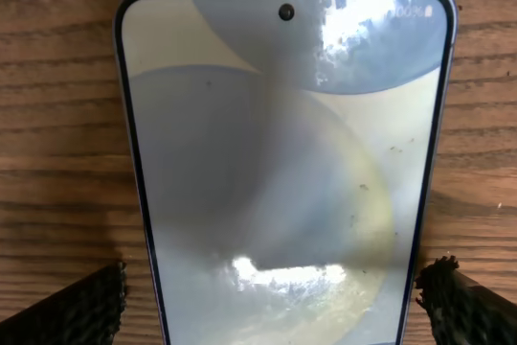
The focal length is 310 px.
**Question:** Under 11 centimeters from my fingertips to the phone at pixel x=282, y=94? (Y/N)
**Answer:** Y

